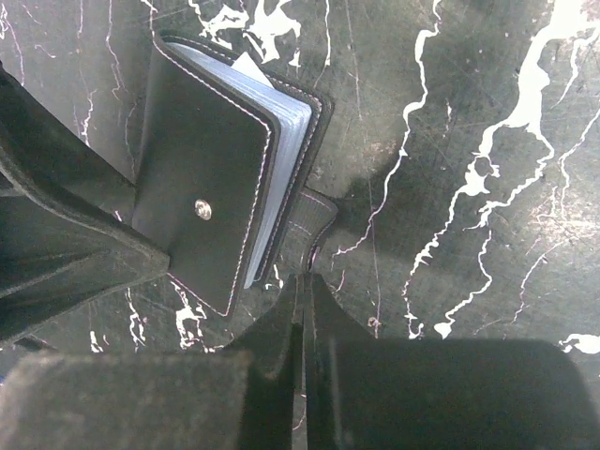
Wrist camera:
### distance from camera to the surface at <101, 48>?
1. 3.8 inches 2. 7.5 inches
2

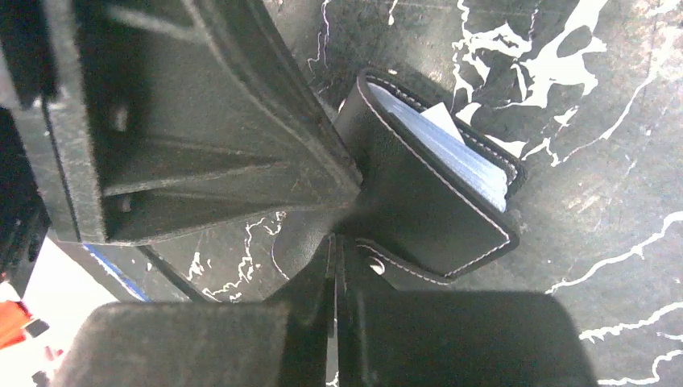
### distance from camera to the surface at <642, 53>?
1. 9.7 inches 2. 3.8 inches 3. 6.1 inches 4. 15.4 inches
2

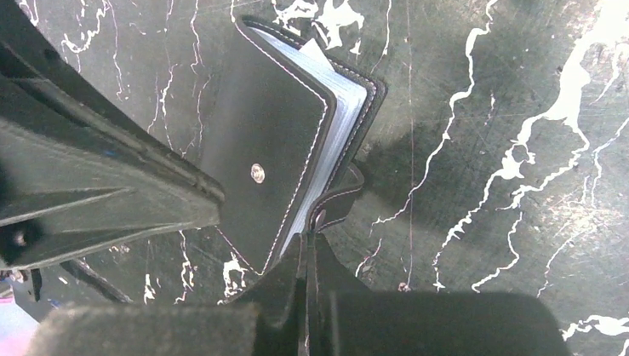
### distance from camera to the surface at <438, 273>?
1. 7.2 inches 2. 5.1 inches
1

